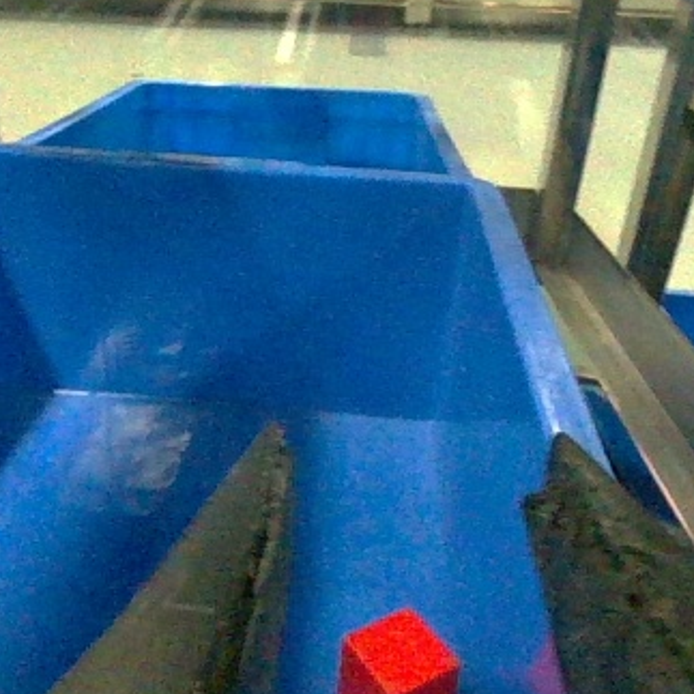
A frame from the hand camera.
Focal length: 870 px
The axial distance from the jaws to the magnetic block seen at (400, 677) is 13.7 centimeters.
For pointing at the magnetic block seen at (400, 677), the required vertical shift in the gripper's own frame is down.
